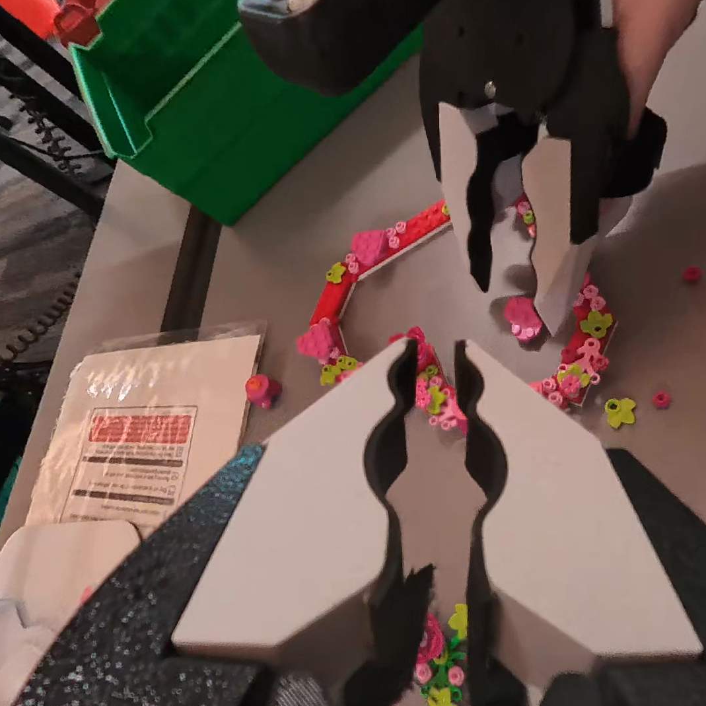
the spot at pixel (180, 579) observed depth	3 inches
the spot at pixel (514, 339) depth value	11 inches
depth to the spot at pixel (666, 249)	10 inches
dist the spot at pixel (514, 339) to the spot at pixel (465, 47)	6 inches
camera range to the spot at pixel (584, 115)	7 inches
